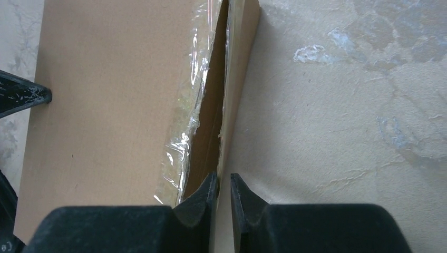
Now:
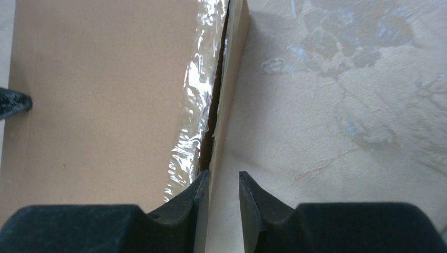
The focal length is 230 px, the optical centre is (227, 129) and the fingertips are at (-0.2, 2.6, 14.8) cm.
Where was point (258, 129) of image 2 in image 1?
[283, 125]
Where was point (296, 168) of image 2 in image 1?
[321, 175]
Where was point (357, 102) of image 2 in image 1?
[410, 105]
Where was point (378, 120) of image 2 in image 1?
[437, 130]
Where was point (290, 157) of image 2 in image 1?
[315, 161]
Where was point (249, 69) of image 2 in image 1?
[282, 56]
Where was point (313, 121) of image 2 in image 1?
[350, 122]
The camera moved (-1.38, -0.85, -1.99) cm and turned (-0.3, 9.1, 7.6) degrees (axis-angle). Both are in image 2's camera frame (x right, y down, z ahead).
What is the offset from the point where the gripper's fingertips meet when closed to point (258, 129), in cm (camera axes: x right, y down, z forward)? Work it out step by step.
Same point in image 1: (283, 125)
Lens distortion: small
Without the rotation = (283, 125) rotated by (0.3, -9.1, -7.6) degrees = (244, 119)
Shift in x = 244 - 258 = -14 px
Pixels from centre = 244 - 227 = 17 px
Depth = (focal length × move right - pixels from centre × move ahead) / shift = (230 × (-1.38) - 17 × (-1.99)) / (-14) = (-317.4 - (-33.83)) / (-14) = -283.57 / (-14) = 20.3 cm
Right of the camera = (x - centre x) × depth / focal length = (258 - 227) × 20.3 / 230 = 2.7 cm
Down from the camera = (y - centre y) × depth / focal length = (129 - 129) × 20.3 / 230 = 0.0 cm
From the fingertips = (right, down, depth) - fingertips = (2.7, 0.0, 20.3) - (-0.2, 2.6, 14.8) = (2.9, -2.6, 5.5) cm
Between the fingers? no
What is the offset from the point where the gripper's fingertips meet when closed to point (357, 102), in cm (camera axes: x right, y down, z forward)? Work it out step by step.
Same point in image 1: (410, 105)
Lens distortion: small
Without the rotation = (410, 105) rotated by (0.3, -9.1, -7.6) degrees = (353, 87)
Shift in y = 87 - 102 = -15 px
Pixels from centre = 87 - 129 = -42 px
Depth = (focal length × move down - pixels from centre × move ahead) / shift = (230 × (-0.85) - (-42) × (-1.99)) / (-15) = (-195.5 - 83.58) / (-15) = -279.08 / (-15) = 18.6 cm
Right of the camera = (x - centre x) × depth / focal length = (357 - 227) × 18.6 / 230 = 10.5 cm
Down from the camera = (y - centre y) × depth / focal length = (102 - 129) × 18.6 / 230 = -2.2 cm
From the fingertips = (right, down, depth) - fingertips = (10.5, -2.2, 18.6) - (-0.2, 2.6, 14.8) = (10.7, -4.8, 3.8) cm
Between the fingers? no
